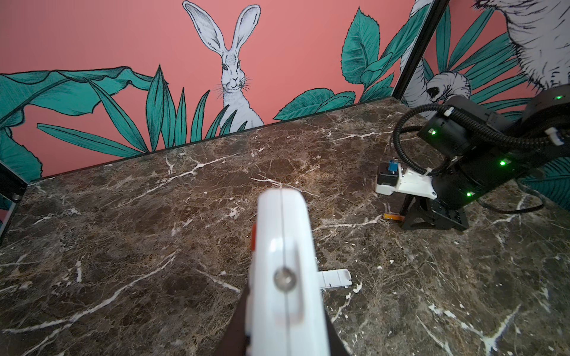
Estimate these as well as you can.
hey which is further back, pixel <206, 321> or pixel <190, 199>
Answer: Pixel <190, 199>
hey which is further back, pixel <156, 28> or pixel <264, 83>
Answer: Pixel <264, 83>
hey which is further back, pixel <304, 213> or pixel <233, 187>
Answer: Pixel <233, 187>
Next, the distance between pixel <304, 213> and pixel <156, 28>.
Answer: Approx. 504 millimetres
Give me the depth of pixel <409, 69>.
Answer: Approx. 756 millimetres
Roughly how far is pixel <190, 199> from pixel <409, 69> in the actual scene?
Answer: Approx. 866 millimetres
